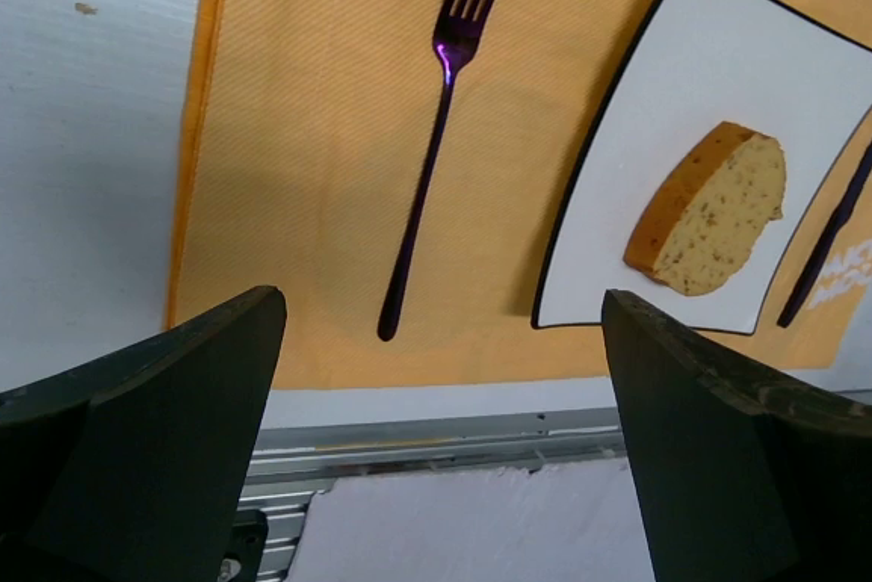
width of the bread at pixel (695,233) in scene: 11 cm.
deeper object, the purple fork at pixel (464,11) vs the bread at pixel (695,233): The bread.
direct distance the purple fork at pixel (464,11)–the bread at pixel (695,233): 20 cm.
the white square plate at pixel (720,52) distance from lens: 33 cm.
